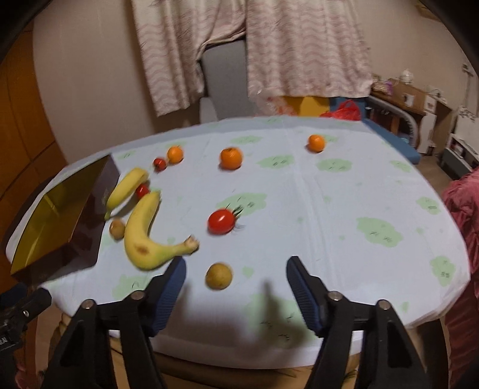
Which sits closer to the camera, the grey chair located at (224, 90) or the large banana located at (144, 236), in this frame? The large banana
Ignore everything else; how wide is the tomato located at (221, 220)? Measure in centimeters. ~3.1 centimeters
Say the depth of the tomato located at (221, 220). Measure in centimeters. ~20.0 centimeters
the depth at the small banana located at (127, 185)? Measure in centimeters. ~24.1 centimeters
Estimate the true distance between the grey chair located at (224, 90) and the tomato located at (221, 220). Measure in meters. ~0.987 meters
